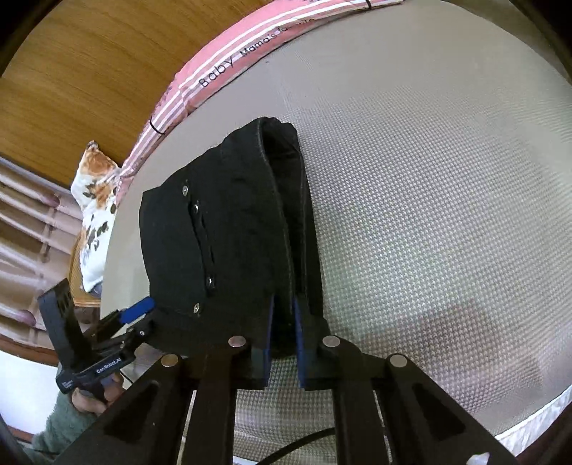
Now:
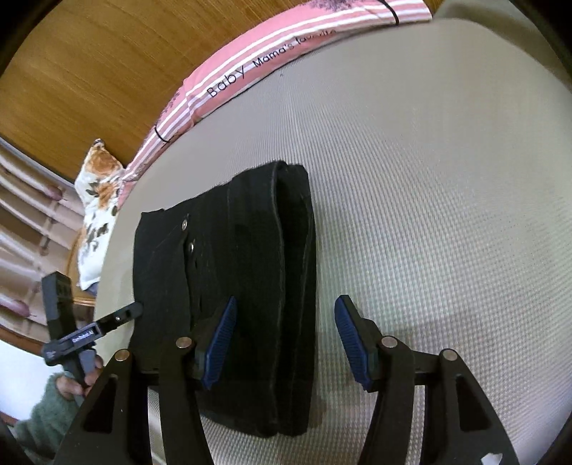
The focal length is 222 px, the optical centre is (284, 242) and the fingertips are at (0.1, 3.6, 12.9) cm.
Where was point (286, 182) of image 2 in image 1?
[273, 136]
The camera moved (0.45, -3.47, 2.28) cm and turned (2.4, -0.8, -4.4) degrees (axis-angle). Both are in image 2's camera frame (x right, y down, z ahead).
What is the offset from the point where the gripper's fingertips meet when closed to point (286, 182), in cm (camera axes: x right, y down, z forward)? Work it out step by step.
In image 1: (273, 136)
Lens distortion: too large to triangulate
Estimated depth ≈ 14.9 cm
Right of the camera = (x - centre x) × depth / focal length = (286 - 284) × 14.9 / 222 = 0.1 cm
Down from the camera = (y - centre y) × depth / focal length = (182 - 242) × 14.9 / 222 = -4.0 cm
Offset = (right, down, depth) - fingertips = (0.1, -4.0, 14.9) - (0.1, 3.6, 12.9) = (0.0, -7.6, 2.0) cm
Would closing now pinch that exact spot? no
